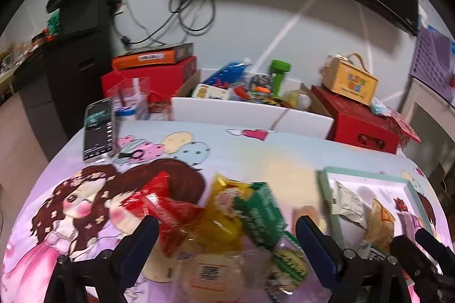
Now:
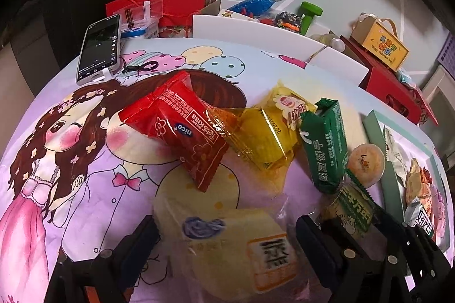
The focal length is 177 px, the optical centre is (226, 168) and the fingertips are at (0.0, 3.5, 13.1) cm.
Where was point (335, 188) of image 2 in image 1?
[272, 249]
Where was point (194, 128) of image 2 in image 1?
[162, 220]
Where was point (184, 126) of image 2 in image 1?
[158, 217]
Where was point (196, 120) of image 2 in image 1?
[165, 215]
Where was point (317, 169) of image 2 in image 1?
[253, 235]
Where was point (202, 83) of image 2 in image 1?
[175, 173]
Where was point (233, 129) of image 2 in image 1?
[187, 222]
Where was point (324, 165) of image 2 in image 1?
[257, 232]
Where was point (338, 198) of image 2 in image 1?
[272, 260]
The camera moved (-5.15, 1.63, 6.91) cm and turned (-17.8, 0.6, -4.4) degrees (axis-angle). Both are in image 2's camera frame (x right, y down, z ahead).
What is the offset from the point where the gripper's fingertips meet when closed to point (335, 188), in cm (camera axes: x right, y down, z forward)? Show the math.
Same point in image 1: (272, 249)
Lens distortion: too large to triangulate
Depth: about 13.4 cm
Right of the camera: about 9.6 cm
Down from the camera: about 1.8 cm
From the fingertips = (right, down, depth) - fingertips = (9.6, 1.8, 13.4) - (0.0, 3.5, 13.1) = (9.6, -1.7, 0.3) cm
Between the fingers? no
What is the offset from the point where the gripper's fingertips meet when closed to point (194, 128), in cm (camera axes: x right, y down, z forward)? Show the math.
Same point in image 1: (162, 220)
Lens distortion: too large to triangulate
Depth: about 11.5 cm
Right of the camera = (x - centre x) * depth / focal length = (194 - 226) * 11.5 / 177 = -2.1 cm
Down from the camera = (y - centre y) * depth / focal length = (128 - 168) * 11.5 / 177 = -2.6 cm
From the fingertips = (right, down, depth) - fingertips = (-2.1, -2.6, 11.5) - (0.0, 3.5, 13.1) = (-2.1, -6.1, -1.6) cm
Between the fingers? no
